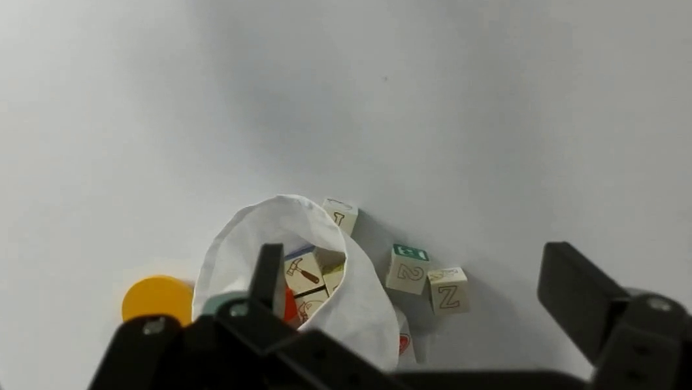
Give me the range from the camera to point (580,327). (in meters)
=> 0.138 m.
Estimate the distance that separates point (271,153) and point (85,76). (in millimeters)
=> 174 mm.
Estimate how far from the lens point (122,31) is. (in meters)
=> 0.399 m.
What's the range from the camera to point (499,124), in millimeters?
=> 401 mm.
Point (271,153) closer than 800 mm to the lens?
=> Yes.
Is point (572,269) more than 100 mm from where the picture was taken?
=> Yes.
